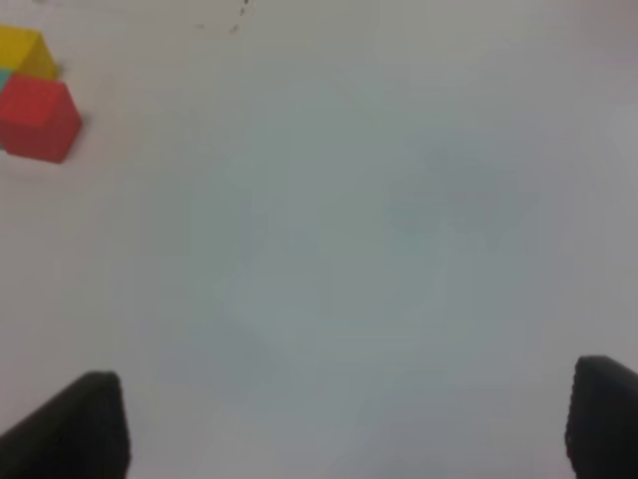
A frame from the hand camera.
side-to-side offset of the yellow cube at <25, 55> from fingertips
(1) left 16.5cm
(2) right 16.5cm
Answer:
1
Is the teal-green cube at <5, 79> inside 20cm of the manipulator's finger tips?
(1) Yes
(2) No
Answer:
2
how far ahead along the gripper direction is the yellow cube at <25, 55>
(1) 27.5cm
(2) 44.7cm
Answer:
1
